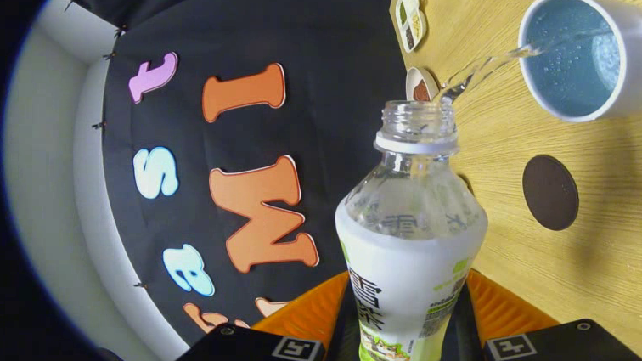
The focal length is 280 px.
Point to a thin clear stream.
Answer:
(488, 65)

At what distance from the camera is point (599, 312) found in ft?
0.57

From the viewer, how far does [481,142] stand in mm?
420

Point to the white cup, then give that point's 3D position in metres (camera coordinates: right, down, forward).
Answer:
(603, 54), at (0.229, -0.123, 0.118)

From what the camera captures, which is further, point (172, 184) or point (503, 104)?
point (172, 184)

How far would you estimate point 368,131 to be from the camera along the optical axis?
784mm

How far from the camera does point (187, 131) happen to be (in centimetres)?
91.3

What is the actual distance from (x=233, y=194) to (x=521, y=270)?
80.0 centimetres

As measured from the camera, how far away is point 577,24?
11.2 centimetres

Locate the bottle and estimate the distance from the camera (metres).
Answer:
[408, 245], 0.083 metres

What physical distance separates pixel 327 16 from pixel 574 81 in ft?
2.89

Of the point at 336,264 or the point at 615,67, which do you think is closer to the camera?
the point at 615,67

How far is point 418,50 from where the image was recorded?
0.60 metres

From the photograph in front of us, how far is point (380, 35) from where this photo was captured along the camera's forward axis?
77.0 centimetres

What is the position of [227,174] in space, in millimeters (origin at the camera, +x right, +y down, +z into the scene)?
(-307, -15, 869)

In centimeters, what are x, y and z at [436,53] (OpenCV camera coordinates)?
(23.3, -31.5, 50.0)

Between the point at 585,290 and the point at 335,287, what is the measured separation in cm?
34.1

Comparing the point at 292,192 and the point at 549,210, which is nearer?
the point at 549,210

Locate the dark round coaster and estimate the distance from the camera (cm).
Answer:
(550,191), 26.4 cm

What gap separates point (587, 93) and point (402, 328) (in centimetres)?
23.2

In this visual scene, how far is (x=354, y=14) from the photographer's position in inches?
30.78
